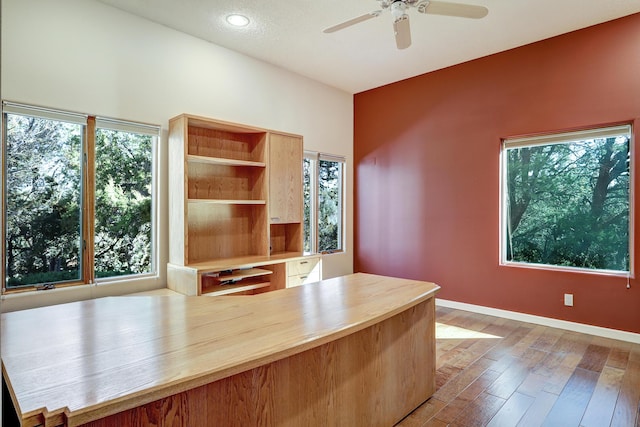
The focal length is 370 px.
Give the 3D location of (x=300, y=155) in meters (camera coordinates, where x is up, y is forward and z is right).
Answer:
(0.65, 4.15, -0.22)

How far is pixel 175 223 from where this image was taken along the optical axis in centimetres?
334

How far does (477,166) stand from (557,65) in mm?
1249

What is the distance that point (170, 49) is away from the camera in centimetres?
349

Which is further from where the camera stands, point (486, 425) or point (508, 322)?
point (508, 322)

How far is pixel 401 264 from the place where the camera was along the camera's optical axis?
4.99 meters

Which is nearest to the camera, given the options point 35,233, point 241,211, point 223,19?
point 35,233

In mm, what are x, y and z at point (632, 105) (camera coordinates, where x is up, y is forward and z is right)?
(991, 3393, 2867)

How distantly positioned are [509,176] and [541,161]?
35 centimetres

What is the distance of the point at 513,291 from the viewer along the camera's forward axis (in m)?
4.08

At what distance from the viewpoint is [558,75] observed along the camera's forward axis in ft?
12.3

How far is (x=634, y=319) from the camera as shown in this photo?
11.1 feet

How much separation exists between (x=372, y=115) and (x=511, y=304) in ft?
9.94

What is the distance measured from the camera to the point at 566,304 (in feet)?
12.3

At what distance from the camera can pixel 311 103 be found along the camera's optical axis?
4898 millimetres

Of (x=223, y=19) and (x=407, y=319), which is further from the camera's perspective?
(x=223, y=19)

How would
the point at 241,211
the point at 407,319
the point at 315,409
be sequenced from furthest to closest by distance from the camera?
the point at 241,211 > the point at 407,319 > the point at 315,409

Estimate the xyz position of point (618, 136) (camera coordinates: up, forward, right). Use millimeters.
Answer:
(737, 3541, 2858)

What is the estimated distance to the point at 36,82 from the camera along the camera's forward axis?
2734mm

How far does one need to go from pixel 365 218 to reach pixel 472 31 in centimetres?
271

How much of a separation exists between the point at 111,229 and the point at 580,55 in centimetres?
469

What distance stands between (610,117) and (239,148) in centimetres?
364
